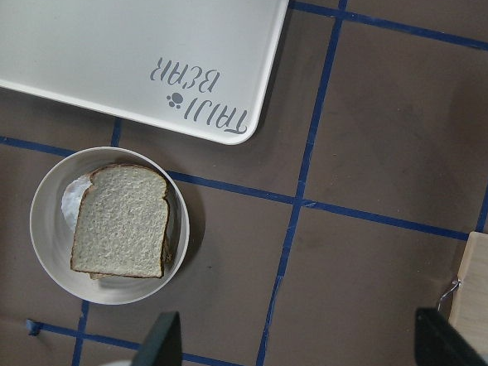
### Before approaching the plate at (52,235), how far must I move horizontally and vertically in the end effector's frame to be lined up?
left by 29.0 cm, down by 4.5 cm

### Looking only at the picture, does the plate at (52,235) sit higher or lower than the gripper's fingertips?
higher

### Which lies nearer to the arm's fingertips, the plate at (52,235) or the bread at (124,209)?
the bread

